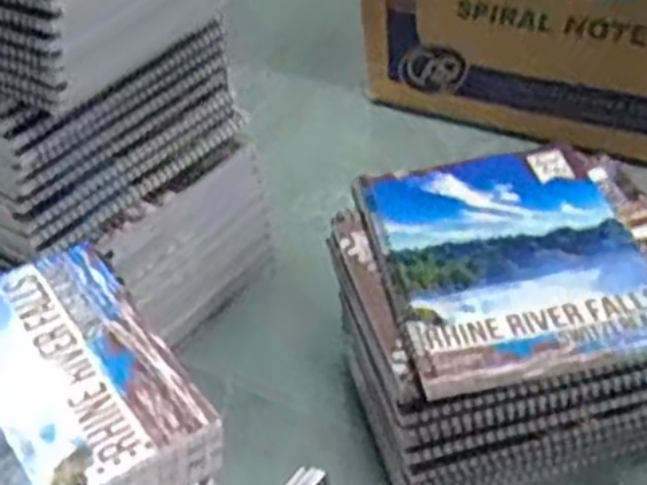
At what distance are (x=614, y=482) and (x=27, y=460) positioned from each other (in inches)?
14.55

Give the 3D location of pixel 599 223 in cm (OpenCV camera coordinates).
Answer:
(17.0, -1.2, 56.1)

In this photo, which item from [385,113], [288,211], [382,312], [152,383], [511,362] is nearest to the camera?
[152,383]

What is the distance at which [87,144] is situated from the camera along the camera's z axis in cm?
59.7

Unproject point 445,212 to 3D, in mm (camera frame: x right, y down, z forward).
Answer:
(78, -19, 581)

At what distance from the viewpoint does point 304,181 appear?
0.886 m

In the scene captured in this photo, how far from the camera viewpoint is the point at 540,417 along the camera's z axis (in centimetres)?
51.8

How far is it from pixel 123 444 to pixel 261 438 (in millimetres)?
278

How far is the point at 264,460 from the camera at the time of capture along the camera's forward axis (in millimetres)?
595

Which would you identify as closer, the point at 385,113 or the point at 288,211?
the point at 288,211

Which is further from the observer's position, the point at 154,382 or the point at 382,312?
the point at 382,312

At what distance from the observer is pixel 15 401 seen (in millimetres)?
363

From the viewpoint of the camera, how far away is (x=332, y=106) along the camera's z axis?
3.241 feet

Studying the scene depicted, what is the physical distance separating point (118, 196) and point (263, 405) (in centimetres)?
17.6

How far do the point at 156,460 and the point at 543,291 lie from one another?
0.261 meters

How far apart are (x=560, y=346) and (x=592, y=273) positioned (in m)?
0.063

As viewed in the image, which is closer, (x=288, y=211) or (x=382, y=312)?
(x=382, y=312)

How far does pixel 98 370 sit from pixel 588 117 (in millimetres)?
590

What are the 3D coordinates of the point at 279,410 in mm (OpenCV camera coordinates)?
(-31, 116, 631)

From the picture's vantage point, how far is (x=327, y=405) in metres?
0.629

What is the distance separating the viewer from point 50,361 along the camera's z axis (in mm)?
382

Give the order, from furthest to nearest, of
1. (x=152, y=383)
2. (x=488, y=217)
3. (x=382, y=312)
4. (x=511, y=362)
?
1. (x=488, y=217)
2. (x=382, y=312)
3. (x=511, y=362)
4. (x=152, y=383)

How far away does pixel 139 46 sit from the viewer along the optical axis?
1.996 ft
